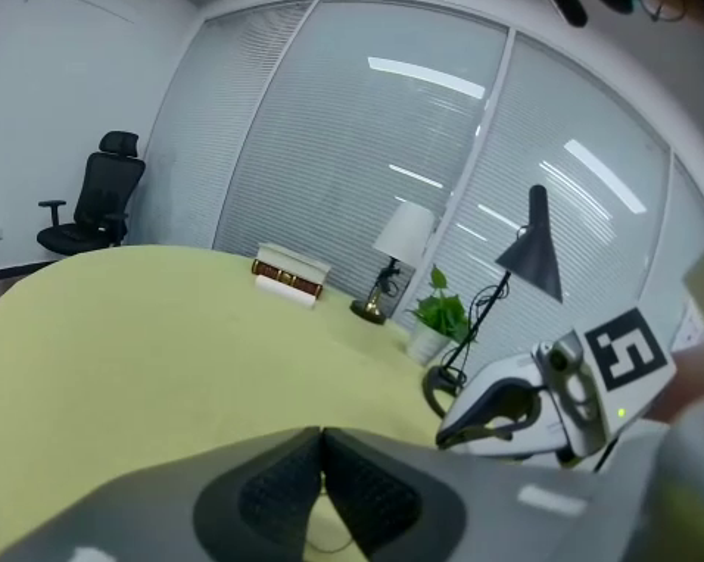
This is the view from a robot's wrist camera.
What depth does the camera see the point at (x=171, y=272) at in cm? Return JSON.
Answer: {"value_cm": 40.1}
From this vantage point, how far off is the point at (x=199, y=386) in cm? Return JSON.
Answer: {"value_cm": 18.9}
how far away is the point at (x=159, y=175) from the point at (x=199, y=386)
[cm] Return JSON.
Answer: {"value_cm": 185.1}
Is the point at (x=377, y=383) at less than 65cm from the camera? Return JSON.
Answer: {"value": true}
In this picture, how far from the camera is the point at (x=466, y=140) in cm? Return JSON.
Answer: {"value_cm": 85.1}
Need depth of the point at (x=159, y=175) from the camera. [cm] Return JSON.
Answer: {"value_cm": 122.8}
